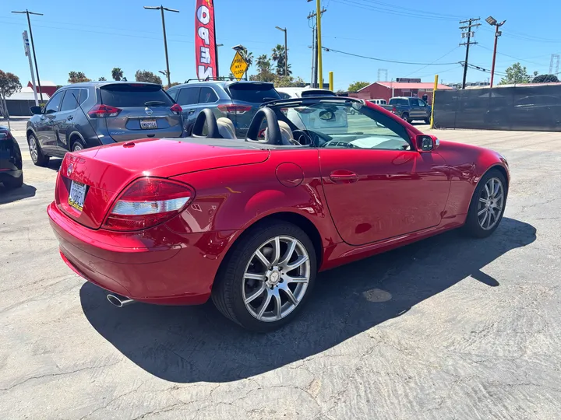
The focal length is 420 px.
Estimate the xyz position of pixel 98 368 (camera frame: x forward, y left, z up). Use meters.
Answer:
(2.36, 1.03, -0.90)

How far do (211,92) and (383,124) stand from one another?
6874 millimetres

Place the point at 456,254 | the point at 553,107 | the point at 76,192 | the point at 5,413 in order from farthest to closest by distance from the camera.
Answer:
the point at 553,107 → the point at 456,254 → the point at 76,192 → the point at 5,413

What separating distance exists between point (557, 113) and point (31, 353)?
2149cm

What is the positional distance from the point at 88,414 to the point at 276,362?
99 cm

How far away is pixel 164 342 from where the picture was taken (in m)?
2.61

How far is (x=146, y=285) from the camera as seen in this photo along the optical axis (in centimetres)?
227

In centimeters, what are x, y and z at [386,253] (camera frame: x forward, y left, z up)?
(403, -102, -42)

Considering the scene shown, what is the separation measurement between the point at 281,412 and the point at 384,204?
1.75m

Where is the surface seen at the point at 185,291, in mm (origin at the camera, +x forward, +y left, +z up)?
(2352, 534, -460)

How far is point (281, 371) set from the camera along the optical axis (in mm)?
2330

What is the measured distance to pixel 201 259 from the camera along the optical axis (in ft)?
7.60

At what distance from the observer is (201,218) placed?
2.28m

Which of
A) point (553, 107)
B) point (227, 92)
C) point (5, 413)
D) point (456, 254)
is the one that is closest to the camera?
point (5, 413)

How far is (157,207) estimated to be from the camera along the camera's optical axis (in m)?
2.22

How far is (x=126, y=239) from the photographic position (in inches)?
88.6

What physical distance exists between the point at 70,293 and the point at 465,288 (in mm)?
3099

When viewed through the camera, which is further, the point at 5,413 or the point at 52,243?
the point at 52,243

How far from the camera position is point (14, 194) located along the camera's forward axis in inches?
258

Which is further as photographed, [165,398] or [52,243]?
[52,243]

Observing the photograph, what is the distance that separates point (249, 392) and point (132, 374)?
68 centimetres

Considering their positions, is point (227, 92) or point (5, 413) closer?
point (5, 413)

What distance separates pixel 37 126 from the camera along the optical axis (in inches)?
348
